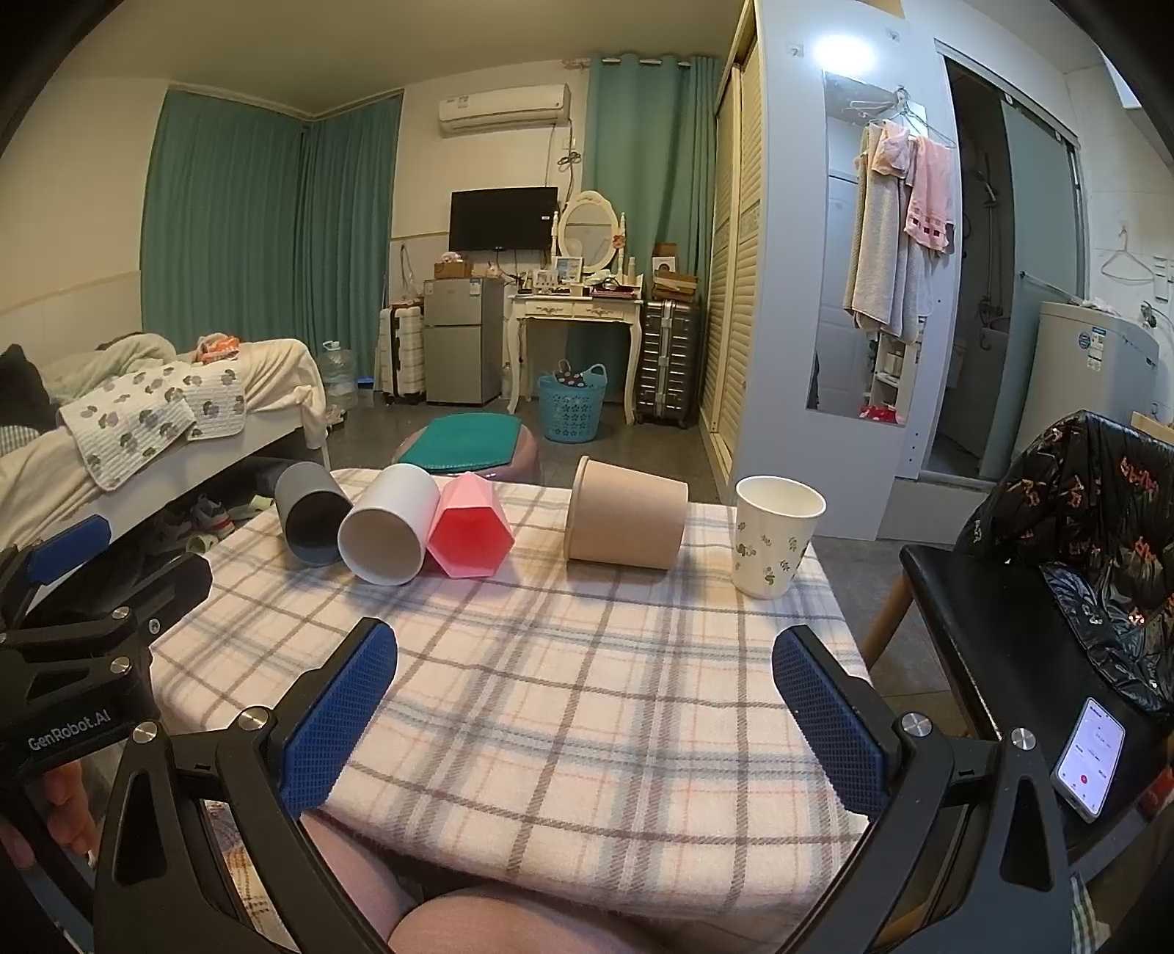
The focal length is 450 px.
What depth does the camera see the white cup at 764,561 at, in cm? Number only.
32.1
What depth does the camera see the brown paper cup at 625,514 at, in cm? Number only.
33.6
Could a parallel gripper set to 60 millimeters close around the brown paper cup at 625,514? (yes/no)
no
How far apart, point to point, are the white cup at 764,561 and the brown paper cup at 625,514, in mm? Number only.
112
